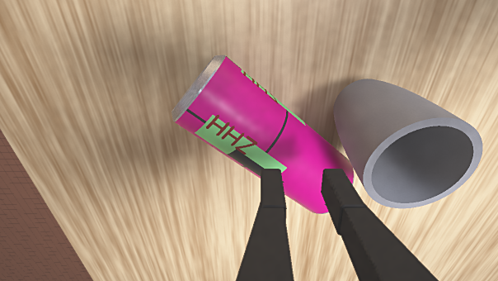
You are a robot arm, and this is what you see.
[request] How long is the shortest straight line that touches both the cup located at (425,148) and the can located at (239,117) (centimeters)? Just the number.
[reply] 0.7
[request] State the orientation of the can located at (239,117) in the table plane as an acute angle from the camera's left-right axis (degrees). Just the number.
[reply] 40
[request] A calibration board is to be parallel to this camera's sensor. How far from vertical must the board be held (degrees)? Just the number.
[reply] 56
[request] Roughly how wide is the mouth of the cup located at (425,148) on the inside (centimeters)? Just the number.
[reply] 5.2
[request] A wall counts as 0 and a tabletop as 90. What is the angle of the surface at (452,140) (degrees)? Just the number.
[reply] 1
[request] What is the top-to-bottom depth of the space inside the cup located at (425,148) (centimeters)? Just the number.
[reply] 7.2
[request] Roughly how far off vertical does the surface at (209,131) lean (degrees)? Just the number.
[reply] 74
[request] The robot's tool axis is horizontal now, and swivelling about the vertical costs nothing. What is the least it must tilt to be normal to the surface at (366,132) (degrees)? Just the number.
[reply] 1
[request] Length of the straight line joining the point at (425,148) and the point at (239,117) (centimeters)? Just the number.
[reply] 12.2
